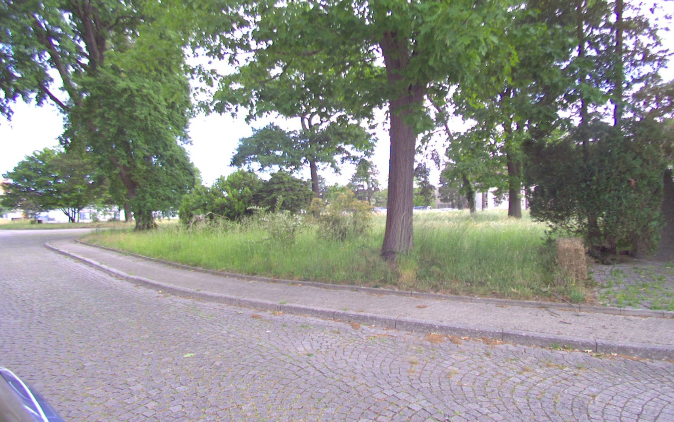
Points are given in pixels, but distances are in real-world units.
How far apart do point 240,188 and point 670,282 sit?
18.4 meters

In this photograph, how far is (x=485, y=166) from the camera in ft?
106

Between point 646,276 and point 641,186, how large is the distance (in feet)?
6.84

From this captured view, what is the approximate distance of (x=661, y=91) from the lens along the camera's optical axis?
31.1 feet

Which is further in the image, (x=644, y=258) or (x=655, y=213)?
(x=644, y=258)

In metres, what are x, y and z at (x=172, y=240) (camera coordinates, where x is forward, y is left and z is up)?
(14.28, 5.87, -1.01)

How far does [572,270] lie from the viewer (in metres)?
6.45

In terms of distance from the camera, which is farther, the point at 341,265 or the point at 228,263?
the point at 228,263

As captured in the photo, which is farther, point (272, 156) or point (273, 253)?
point (272, 156)

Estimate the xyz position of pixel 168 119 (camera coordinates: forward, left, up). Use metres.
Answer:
(28.36, 12.02, 6.29)

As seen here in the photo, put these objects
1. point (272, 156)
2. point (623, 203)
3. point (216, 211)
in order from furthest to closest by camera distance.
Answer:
point (272, 156) → point (216, 211) → point (623, 203)

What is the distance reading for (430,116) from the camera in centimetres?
602

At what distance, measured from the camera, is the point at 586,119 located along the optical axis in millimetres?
8823

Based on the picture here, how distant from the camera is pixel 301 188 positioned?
68.5ft

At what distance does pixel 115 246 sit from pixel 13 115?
72.4 feet

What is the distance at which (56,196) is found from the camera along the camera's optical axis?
5657cm

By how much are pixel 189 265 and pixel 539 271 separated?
839 cm

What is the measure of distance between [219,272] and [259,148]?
17.5 m

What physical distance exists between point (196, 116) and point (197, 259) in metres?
5.19

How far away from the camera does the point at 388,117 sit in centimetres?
1025

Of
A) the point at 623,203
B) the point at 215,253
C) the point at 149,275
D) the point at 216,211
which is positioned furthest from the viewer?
the point at 216,211

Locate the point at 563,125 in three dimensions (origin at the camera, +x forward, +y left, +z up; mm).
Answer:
(9050, -5281, 1944)

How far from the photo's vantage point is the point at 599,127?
340 inches
